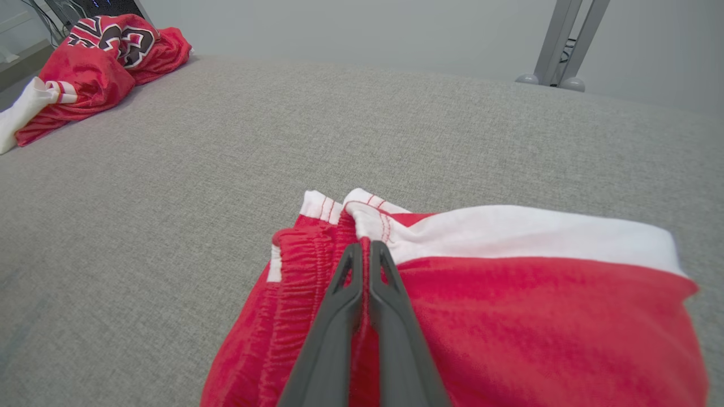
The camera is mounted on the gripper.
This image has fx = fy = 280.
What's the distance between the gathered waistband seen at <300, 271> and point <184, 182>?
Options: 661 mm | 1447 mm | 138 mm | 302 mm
138 mm
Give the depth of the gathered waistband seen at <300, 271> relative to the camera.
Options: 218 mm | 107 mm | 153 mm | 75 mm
107 mm
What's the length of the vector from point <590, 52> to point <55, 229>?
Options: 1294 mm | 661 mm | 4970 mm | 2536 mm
661 mm
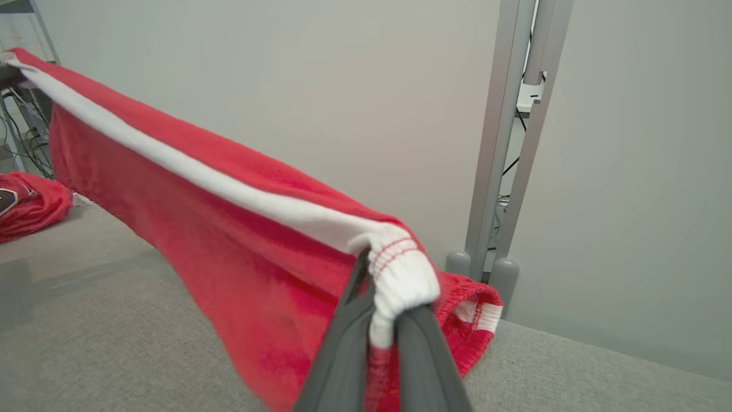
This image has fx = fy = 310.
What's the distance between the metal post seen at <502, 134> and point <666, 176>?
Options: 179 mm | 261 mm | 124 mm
179 mm
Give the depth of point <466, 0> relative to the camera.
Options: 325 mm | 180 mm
325 mm
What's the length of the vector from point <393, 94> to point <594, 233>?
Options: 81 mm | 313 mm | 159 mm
313 mm
